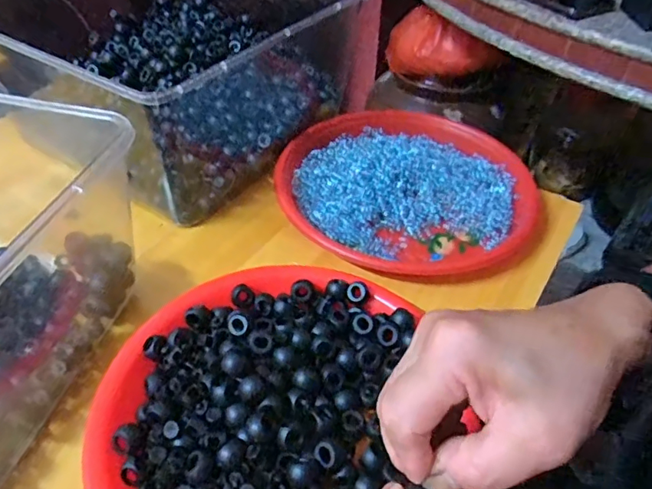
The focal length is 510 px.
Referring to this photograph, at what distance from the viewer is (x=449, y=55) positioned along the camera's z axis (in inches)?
37.24

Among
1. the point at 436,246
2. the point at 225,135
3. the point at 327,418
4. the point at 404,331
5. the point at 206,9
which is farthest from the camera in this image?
the point at 206,9

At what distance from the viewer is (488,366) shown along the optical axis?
0.197 meters

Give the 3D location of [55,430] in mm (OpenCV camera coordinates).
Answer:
(-174, 119, 330)

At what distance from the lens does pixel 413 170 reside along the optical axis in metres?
0.507

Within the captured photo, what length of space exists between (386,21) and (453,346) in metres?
1.131

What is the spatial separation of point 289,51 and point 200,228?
0.249 meters

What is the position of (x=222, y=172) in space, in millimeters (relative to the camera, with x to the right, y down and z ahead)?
(-99, -69, 489)

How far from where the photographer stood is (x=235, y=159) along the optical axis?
1.647 ft

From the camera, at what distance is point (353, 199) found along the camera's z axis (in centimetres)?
47.3

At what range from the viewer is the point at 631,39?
1.949ft

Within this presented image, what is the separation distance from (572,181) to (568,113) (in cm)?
23.4

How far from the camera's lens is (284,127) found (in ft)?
1.714

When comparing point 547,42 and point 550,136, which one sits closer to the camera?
point 547,42

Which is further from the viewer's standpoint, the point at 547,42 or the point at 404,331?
the point at 547,42

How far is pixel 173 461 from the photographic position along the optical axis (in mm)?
292

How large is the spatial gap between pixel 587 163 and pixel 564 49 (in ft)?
1.994

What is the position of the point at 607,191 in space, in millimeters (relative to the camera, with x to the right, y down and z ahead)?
(660, -123, 1208)

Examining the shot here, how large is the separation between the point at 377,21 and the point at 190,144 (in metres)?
0.840

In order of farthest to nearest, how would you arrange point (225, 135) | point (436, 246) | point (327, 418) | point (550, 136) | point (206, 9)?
point (550, 136)
point (206, 9)
point (225, 135)
point (436, 246)
point (327, 418)

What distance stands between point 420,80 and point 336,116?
53.4 cm

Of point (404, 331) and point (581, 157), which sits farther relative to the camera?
point (581, 157)

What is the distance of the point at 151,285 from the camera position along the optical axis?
0.418 m
